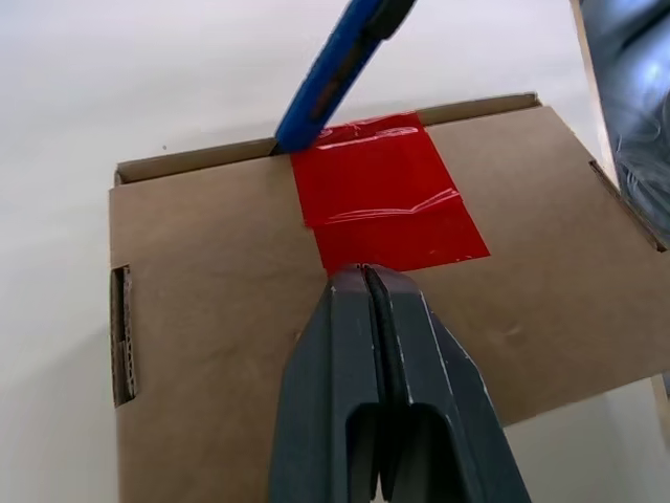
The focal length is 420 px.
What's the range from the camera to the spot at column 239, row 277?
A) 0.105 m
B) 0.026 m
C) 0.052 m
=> A
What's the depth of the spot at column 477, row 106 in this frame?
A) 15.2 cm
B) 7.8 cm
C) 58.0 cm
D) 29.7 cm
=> A
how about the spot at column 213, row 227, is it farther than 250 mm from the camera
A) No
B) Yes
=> A
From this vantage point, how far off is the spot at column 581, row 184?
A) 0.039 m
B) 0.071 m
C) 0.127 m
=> C
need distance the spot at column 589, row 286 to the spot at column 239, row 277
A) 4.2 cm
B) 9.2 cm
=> B
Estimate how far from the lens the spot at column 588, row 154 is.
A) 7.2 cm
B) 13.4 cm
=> B
